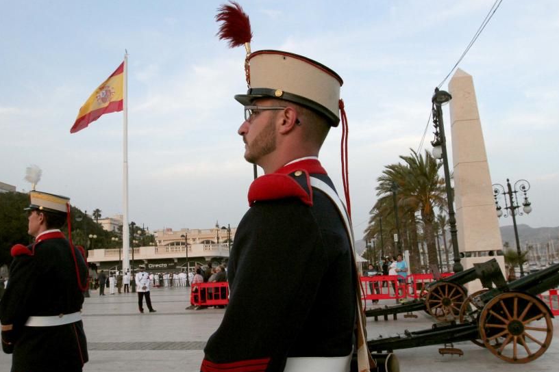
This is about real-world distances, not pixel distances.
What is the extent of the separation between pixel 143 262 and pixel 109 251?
732cm

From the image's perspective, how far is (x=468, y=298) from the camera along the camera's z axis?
8.79 meters

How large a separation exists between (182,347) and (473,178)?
30.9ft

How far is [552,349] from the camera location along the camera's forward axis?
8098 millimetres

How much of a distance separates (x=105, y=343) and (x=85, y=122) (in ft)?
57.6

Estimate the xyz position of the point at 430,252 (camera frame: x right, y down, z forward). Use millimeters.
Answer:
(8313, 3678, 28532)

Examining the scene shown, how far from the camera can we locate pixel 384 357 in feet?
6.66

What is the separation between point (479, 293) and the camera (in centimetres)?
858

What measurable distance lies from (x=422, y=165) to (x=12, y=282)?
82.1ft

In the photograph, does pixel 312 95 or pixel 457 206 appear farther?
pixel 457 206

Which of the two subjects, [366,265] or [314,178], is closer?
[314,178]

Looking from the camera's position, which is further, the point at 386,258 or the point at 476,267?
the point at 386,258

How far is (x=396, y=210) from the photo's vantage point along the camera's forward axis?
27443 millimetres

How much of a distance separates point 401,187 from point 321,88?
28.9 m

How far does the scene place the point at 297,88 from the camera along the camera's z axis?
1.79 metres

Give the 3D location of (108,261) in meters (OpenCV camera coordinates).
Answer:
(-22.76, 10.07, 67.71)

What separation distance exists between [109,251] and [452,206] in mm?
59686

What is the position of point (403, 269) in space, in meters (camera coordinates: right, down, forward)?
(4.44, 2.99, 18.56)

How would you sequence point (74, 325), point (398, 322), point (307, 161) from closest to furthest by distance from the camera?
point (307, 161)
point (74, 325)
point (398, 322)

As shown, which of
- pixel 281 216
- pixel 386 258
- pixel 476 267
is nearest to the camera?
pixel 281 216

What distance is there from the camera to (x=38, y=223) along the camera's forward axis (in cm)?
398

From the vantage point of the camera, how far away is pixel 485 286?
8571 mm

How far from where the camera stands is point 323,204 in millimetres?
1594
